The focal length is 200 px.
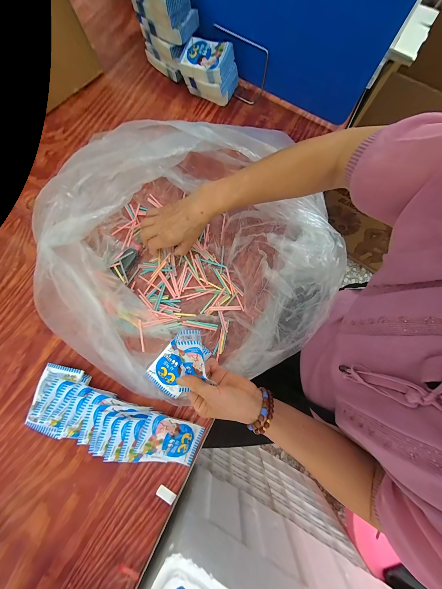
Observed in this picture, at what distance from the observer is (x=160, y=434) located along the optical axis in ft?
1.08

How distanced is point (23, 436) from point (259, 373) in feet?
1.45

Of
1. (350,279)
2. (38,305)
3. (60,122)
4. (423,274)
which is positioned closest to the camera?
(423,274)

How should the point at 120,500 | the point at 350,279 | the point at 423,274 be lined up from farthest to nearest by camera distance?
the point at 350,279
the point at 120,500
the point at 423,274

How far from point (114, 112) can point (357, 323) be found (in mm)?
711

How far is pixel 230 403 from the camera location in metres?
0.28

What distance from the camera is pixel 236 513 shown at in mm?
432

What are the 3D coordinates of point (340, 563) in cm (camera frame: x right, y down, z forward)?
(27.6, 62.0, 45.5)

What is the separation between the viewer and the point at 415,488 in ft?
0.61

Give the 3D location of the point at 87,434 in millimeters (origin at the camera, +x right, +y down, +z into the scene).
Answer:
(-217, 227, 321)

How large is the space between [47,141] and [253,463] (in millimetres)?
1179

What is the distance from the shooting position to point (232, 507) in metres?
0.44

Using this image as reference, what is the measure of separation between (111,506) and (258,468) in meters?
0.58

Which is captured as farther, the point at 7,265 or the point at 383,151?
the point at 7,265

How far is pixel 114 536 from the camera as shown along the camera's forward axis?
329mm

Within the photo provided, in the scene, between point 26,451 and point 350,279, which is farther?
point 350,279

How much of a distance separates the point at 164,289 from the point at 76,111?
0.51 meters

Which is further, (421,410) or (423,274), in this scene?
(423,274)

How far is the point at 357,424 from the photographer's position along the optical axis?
24.8 centimetres

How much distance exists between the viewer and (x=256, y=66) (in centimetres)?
46.4

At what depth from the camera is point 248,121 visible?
47.9 centimetres

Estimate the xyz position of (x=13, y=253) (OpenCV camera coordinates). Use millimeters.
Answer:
(-441, -86, 419)

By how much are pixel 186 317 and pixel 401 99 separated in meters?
0.76
